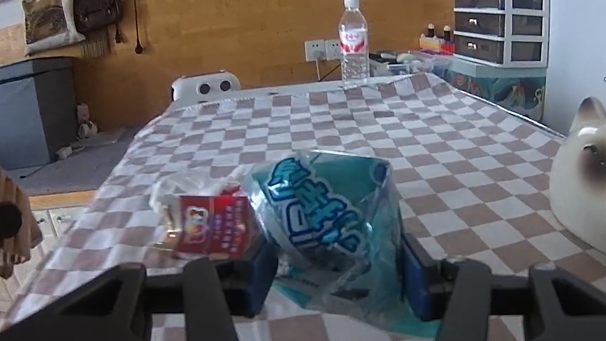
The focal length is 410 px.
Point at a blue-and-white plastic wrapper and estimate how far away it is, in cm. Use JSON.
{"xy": [330, 209], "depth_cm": 12.6}
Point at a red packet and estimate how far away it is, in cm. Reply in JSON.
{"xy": [220, 226], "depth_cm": 33.0}
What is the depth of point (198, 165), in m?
0.552
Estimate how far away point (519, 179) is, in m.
0.454
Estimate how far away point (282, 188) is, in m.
0.128
